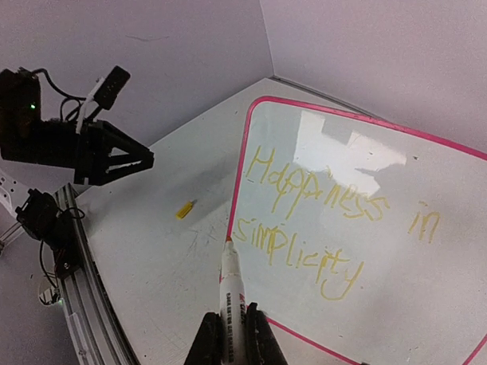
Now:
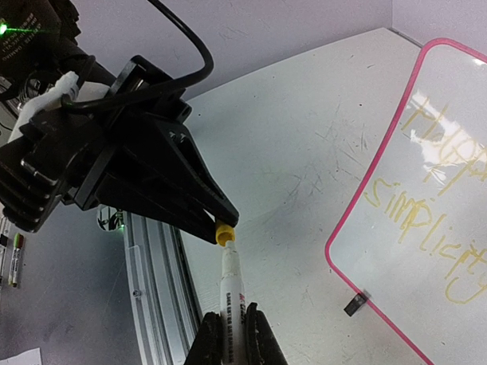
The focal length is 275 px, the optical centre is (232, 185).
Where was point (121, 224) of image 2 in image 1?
[59, 298]
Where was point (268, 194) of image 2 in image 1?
[172, 250]
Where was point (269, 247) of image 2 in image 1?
[180, 293]
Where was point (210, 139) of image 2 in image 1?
[121, 211]
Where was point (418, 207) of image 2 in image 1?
[274, 233]
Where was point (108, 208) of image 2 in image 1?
[46, 285]
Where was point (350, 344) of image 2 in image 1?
hidden
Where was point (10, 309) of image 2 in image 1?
out of view
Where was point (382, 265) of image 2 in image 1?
[266, 286]
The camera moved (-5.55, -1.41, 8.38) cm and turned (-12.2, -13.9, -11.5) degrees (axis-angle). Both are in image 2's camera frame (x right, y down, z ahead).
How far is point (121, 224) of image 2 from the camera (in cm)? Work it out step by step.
In image 1: (59, 298)
Lens distortion: too large to triangulate
Depth: about 47.7 cm
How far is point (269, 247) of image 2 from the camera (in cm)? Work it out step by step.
In image 1: (180, 293)
Lens distortion: too large to triangulate
Depth: about 38.2 cm
